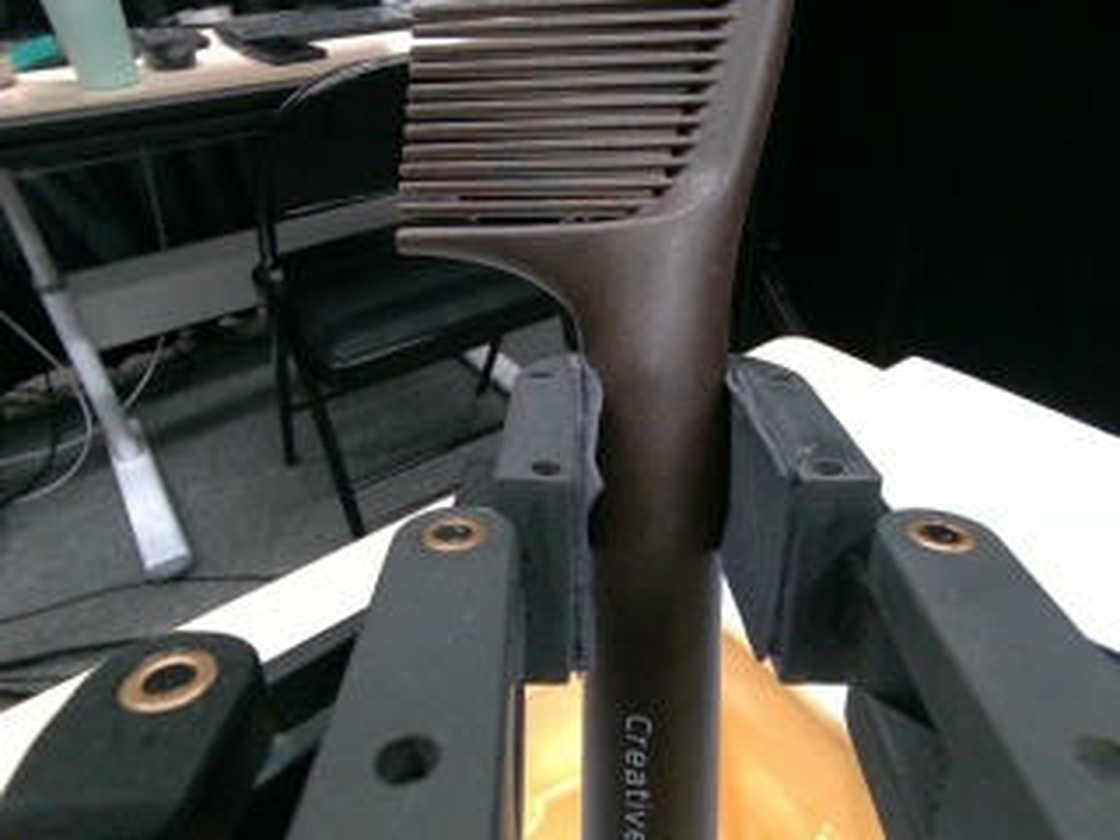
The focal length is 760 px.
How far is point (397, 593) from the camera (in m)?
0.066
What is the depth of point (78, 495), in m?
1.428
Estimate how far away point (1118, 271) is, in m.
0.979
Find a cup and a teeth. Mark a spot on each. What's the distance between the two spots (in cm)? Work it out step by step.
Cup: pixel (103, 71), depth ≈ 87.7 cm
Teeth: pixel (558, 96), depth ≈ 9.9 cm
Gap across the image ≈ 68.1 cm
Depth gap = 87.7 - 9.9 = 77.8 cm
Total distance = √(gap across the image² + depth gap²) = √(68.1² + 77.8²) = 103.4 cm
